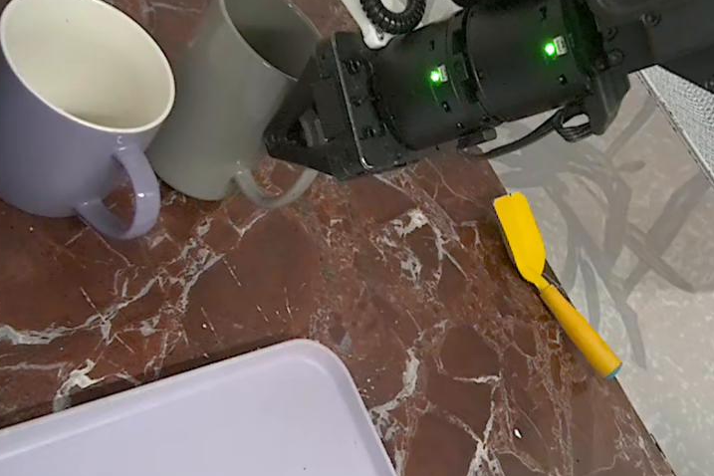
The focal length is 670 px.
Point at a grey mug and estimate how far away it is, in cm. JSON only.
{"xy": [228, 99], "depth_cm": 38.5}
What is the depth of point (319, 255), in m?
0.510
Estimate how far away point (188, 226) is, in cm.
44.5
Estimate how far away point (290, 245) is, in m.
0.496
